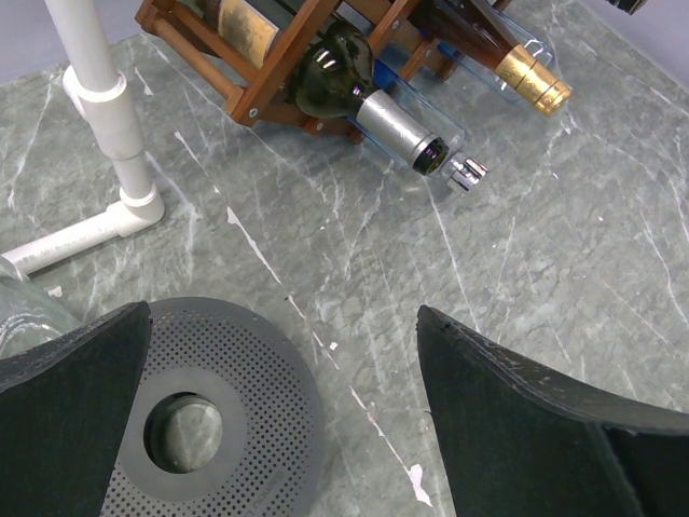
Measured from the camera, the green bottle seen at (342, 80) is 346 mm away.
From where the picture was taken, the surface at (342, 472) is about 383 mm away.
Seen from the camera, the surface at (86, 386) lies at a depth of 101 mm.
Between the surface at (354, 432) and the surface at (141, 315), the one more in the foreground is the surface at (141, 315).
